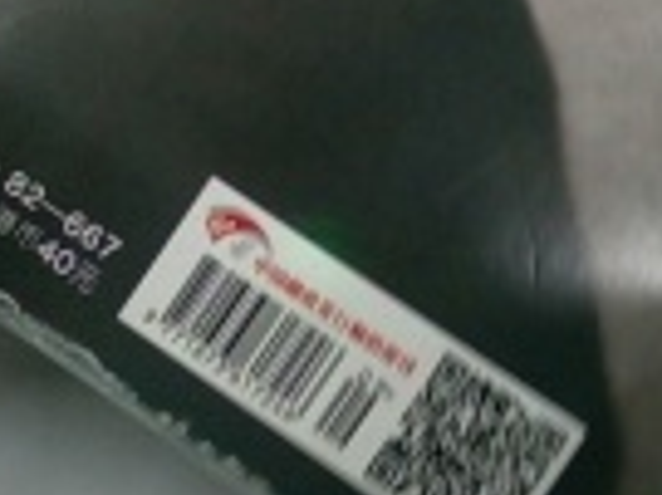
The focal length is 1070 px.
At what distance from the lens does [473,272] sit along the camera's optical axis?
3.41 inches

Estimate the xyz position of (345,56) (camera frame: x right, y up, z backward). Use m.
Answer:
(0.001, 0.016, -0.088)

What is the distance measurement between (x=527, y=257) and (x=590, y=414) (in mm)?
13

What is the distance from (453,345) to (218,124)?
0.085ft

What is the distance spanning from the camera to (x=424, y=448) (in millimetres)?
85

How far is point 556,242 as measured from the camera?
87 millimetres

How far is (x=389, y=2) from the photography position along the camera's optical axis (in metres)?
0.088

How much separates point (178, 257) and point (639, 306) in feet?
0.123

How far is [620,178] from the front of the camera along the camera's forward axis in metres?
0.088

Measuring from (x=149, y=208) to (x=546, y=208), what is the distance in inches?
1.28

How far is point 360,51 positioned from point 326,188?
12 mm

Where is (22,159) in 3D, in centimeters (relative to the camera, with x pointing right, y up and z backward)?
(-2.5, 0.7, -8.6)

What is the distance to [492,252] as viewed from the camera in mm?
87

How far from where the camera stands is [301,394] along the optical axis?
3.36 inches

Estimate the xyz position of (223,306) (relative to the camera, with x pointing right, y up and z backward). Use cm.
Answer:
(-0.9, -0.4, -8.6)

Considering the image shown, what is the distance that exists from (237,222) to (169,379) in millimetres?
13

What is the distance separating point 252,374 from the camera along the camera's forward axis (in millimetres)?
85

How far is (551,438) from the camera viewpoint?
86 mm
